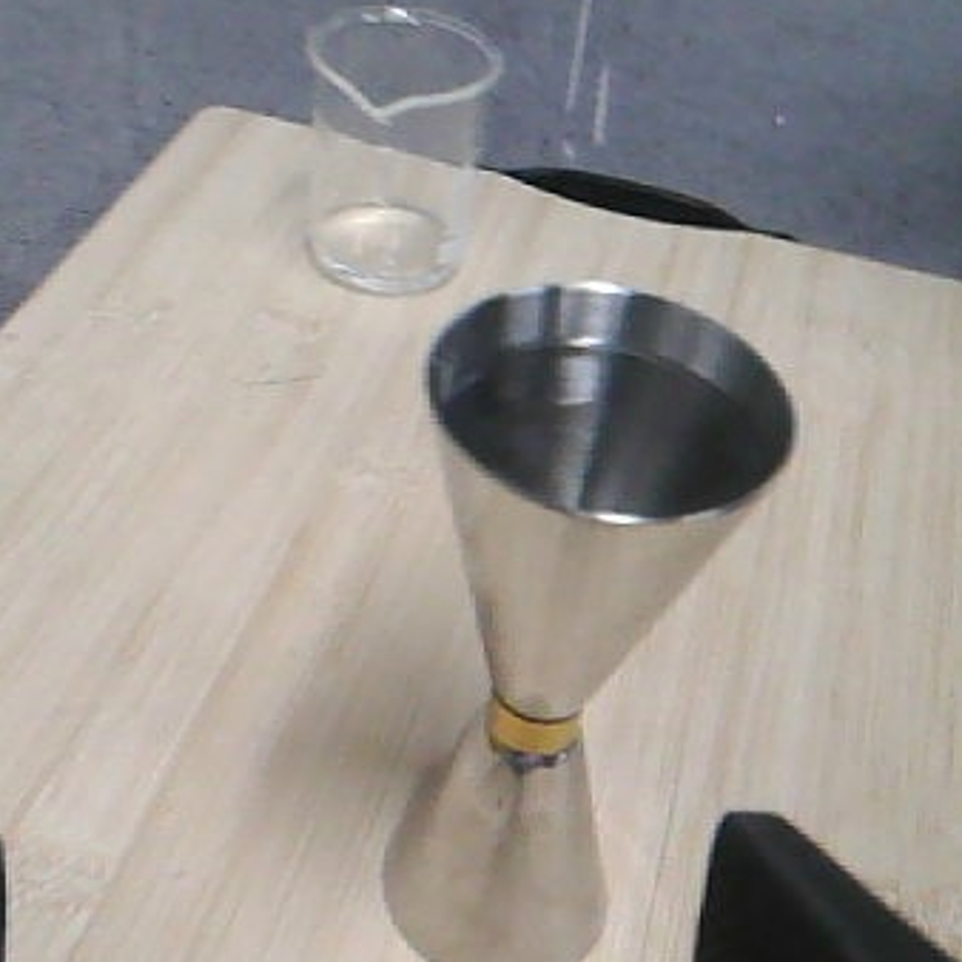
gripper pushed 0.039 meters where it points... still short of the jigger at <579, 621>?
yes
Exercise: find the lateral displacement from the fingertips to the jigger at <579, 621>. Answer in metres.
0.030 meters to the right
